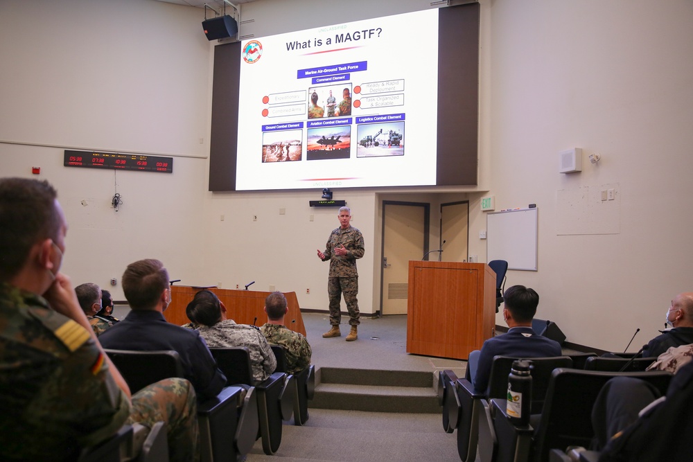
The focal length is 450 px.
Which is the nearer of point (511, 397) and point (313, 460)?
point (511, 397)

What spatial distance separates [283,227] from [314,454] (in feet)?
15.9

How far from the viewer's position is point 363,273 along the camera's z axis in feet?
21.8

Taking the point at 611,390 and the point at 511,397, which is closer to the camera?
the point at 611,390

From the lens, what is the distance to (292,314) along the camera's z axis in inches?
176

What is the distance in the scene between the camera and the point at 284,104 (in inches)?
275

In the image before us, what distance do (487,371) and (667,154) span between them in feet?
10.5

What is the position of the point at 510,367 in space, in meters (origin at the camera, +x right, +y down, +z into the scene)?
(0.73, 0.61, 1.99)

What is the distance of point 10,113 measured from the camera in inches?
274

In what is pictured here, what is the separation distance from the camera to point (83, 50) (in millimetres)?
7211

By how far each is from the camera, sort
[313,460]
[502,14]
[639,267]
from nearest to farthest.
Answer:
[313,460] → [639,267] → [502,14]

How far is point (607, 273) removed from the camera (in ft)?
14.6

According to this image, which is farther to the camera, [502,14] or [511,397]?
[502,14]

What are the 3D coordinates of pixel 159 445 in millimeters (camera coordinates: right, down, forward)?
(-502, 574, 1198)

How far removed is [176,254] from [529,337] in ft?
21.3

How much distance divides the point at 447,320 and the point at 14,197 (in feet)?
12.4

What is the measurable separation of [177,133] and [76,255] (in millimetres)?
2522

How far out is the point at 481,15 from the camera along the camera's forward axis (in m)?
6.28

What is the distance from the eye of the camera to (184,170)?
24.7 feet

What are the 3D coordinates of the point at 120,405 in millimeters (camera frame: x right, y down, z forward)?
(-493, 381, 976)

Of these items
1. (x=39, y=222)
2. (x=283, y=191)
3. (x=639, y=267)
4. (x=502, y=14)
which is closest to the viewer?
(x=39, y=222)

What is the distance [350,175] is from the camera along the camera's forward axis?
21.7 ft

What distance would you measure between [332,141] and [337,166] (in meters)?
0.38
